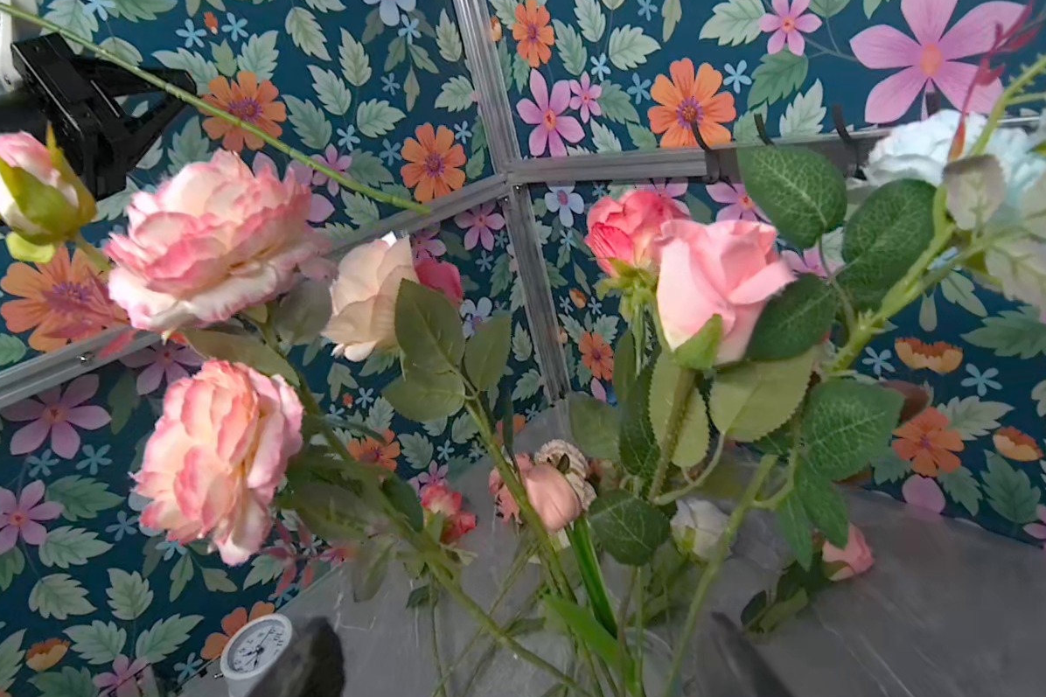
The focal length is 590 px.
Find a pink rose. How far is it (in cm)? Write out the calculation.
Position in the image: (224, 442)
Edges: (153, 432), (281, 481)
Span in pixels = sqrt((281 - 153)^2 + (481 - 432)^2) = 137 px
Physical span: about 4.8 cm
Depth = focal length * physical span / span in pixels = 590 * 4.8 / 137 = 20.7 cm
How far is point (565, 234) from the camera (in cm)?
97.2
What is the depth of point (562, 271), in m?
1.014
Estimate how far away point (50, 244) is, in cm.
19.9
